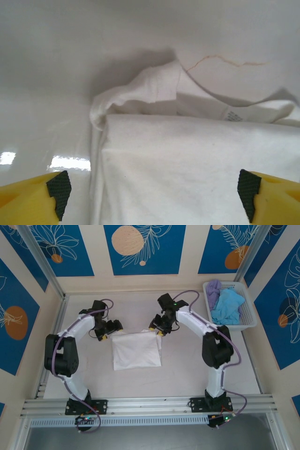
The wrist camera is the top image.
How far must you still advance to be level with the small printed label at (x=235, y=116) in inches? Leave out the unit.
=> 4.0
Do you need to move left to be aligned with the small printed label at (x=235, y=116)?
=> No.
